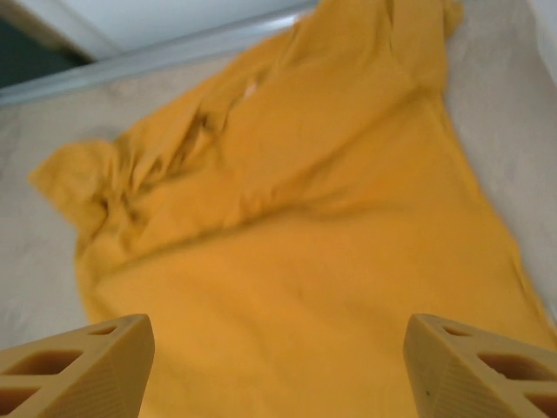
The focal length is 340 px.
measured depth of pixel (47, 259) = 48 centimeters
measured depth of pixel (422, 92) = 31 centimeters
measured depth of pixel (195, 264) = 37 centimeters
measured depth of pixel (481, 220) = 28 centimeters
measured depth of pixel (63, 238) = 48 centimeters
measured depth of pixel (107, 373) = 7 centimeters
